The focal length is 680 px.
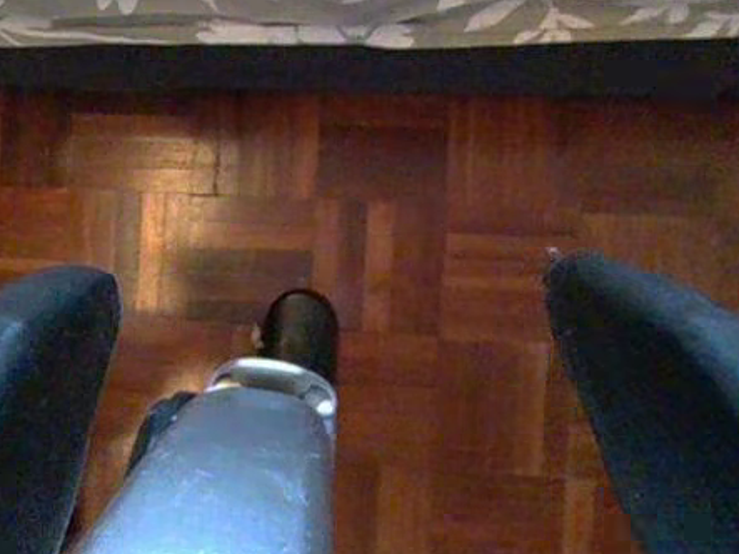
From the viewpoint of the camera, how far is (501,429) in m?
0.68

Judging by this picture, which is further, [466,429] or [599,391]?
[466,429]

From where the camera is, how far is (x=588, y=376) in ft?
0.32

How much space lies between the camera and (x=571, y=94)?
2.075ft

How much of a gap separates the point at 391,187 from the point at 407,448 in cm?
25.9

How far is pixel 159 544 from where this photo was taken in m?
0.16

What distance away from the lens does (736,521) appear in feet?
0.22

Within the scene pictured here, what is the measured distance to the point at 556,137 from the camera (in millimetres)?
646

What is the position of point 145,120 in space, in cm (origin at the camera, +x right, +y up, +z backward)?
(-22.1, 15.5, -64.7)

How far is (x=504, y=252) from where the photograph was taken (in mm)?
663

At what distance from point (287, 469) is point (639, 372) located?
148 millimetres

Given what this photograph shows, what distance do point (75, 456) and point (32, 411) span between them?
20mm

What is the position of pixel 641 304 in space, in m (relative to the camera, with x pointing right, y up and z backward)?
(0.033, -0.003, -0.083)

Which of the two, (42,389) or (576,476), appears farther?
(576,476)

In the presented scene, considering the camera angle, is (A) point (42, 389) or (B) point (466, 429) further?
(B) point (466, 429)

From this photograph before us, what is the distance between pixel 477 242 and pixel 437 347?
0.363ft

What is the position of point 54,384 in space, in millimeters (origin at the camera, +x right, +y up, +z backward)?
(-37, -12, -77)

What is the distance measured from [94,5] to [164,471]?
1.050ft

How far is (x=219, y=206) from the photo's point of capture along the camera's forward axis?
0.66 metres

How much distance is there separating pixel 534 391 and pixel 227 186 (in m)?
0.36

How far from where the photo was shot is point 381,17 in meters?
0.41
